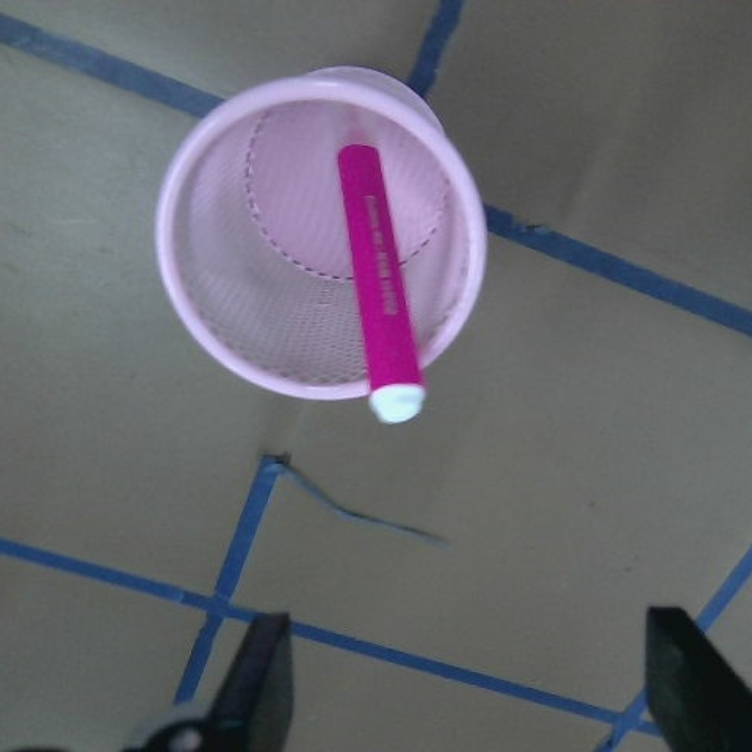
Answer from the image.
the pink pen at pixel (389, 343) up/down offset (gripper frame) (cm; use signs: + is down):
-6.3
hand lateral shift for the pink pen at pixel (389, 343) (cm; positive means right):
-1.9
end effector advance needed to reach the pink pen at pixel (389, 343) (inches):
1.7
